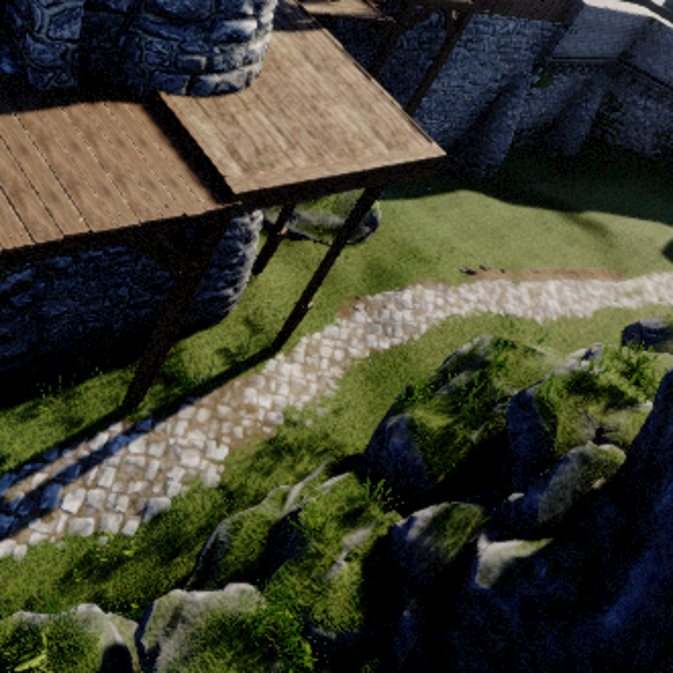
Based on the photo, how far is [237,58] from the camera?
34.2 ft

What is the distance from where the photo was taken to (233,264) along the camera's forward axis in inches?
555

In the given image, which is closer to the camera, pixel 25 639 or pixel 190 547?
pixel 25 639

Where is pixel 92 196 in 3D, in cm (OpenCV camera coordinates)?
(-301, -181, 849)

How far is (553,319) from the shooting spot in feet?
67.6

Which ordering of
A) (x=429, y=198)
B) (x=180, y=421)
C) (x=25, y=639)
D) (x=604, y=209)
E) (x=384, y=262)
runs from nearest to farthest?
(x=25, y=639), (x=180, y=421), (x=384, y=262), (x=429, y=198), (x=604, y=209)

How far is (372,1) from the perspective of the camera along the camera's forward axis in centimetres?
1618

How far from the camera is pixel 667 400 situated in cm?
868

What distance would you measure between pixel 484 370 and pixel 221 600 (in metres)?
6.23

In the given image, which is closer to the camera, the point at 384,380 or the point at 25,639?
the point at 25,639

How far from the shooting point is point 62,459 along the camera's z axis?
41.6 feet

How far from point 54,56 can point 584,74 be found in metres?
29.1

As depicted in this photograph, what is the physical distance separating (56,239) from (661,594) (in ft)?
27.3

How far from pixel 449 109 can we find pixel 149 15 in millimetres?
18034

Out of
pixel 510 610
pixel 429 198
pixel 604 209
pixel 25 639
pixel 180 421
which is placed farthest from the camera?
pixel 604 209

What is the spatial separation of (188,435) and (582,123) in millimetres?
28257

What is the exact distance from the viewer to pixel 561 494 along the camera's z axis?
368 inches

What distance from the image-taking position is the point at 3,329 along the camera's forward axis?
12157 millimetres

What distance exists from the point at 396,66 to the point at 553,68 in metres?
11.6

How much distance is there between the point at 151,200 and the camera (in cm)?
885

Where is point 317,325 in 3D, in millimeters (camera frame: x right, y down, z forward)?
(-418, -387, 17108)

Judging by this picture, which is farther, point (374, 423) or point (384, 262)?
point (384, 262)

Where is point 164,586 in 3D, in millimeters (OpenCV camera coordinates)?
(-2590, 3767, 11736)
